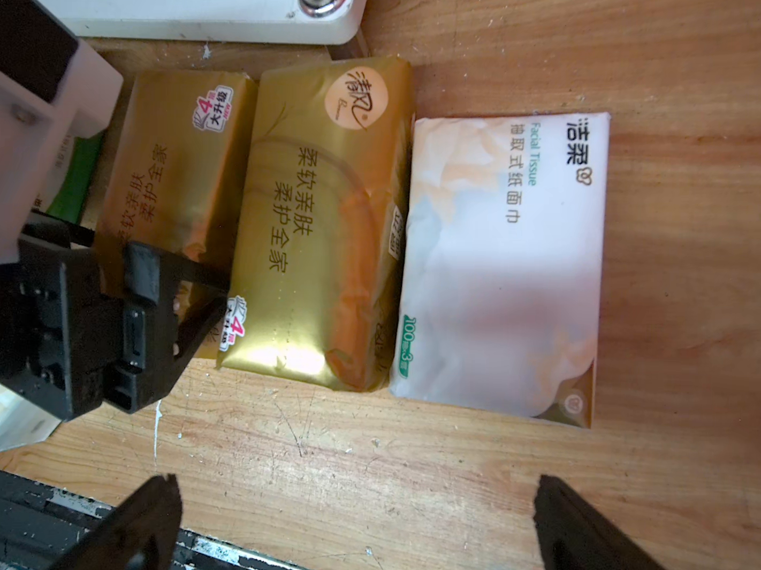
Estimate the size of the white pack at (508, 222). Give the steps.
Actual size ≈ 12.9 cm
Edges: (490, 411), (519, 116)
Apparent size = sqrt((519 - 490)^2 + (411 - 116)^2) = 296 px
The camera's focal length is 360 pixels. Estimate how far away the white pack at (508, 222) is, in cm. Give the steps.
Depth = focal length * actual size / apparent size = 360 * 12.9 / 296 = 15.7 cm
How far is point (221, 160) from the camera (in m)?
0.191
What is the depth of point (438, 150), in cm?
17.9
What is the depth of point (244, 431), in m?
0.249
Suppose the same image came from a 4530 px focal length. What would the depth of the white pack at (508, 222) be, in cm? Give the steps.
Depth = focal length * actual size / apparent size = 4530 * 12.9 / 296 = 197.4 cm
